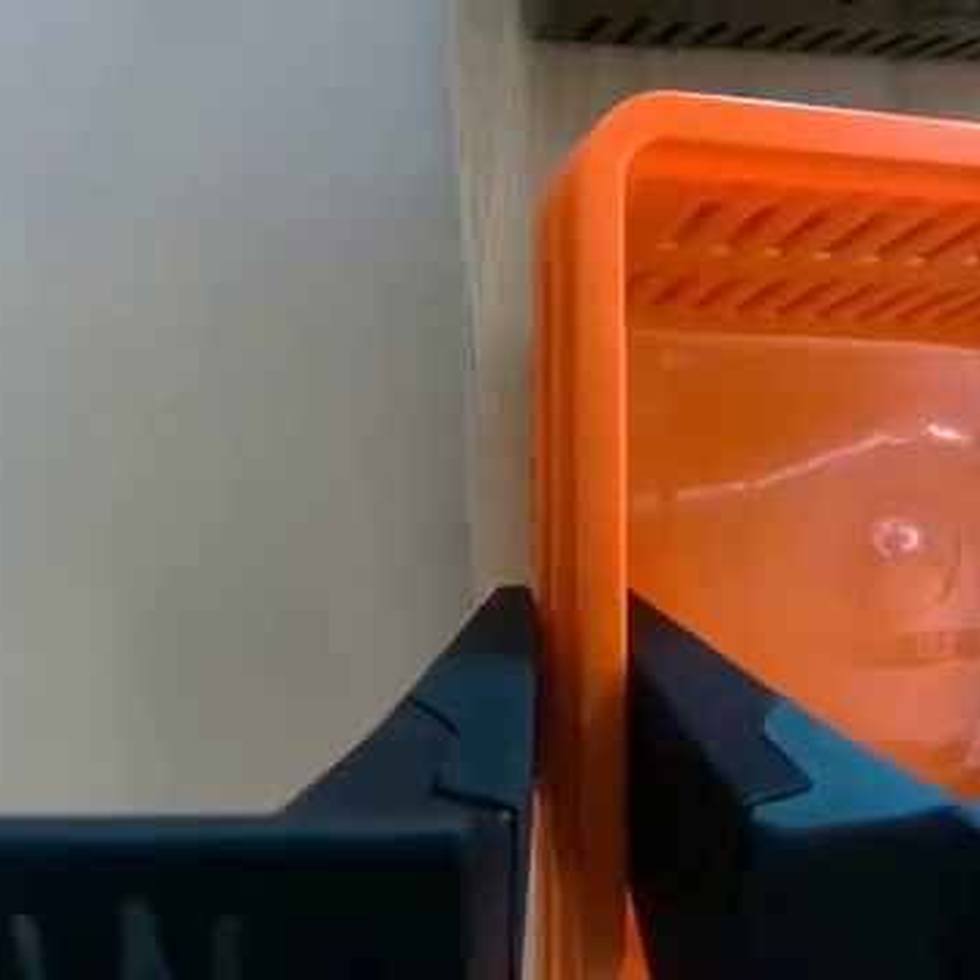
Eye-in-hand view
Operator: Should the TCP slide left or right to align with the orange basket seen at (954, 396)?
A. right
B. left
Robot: A
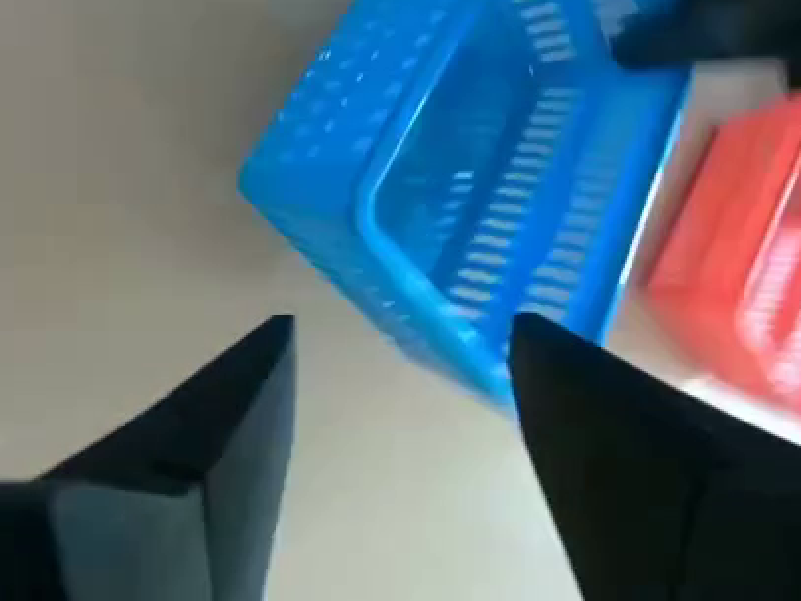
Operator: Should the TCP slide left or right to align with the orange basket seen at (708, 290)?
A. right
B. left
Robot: A
